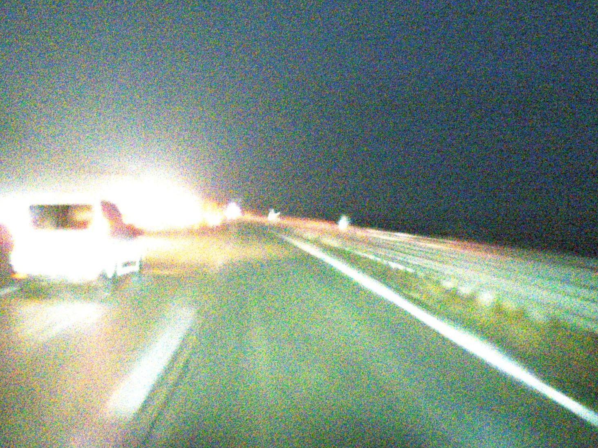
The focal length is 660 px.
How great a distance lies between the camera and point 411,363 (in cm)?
690

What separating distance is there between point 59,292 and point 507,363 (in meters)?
6.89

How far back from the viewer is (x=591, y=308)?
747cm

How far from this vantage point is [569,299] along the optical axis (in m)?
7.88

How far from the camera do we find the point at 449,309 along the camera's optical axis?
11.1 metres

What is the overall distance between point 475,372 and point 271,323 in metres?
3.37

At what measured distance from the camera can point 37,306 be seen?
10.5 m

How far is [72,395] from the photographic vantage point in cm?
558

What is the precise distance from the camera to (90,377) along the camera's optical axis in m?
6.16

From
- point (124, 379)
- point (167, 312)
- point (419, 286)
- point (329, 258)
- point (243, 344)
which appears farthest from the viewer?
point (329, 258)

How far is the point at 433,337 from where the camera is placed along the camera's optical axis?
330 inches

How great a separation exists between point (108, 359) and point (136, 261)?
7.70 metres

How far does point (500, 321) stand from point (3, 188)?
7.93 meters

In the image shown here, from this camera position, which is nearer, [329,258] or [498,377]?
[498,377]

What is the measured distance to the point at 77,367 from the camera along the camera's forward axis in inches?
258

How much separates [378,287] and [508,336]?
597cm

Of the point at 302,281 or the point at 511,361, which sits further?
the point at 302,281

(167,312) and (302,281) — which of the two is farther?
(302,281)

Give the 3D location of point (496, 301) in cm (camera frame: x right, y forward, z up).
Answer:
(345, 1171, -129)

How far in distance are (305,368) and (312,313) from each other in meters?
3.65

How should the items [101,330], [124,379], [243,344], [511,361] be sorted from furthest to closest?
1. [101,330]
2. [243,344]
3. [511,361]
4. [124,379]

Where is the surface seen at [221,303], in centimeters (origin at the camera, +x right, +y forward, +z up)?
(-131, 1109, -128)

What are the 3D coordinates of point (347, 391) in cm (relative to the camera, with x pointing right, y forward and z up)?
(43, 592, -142)
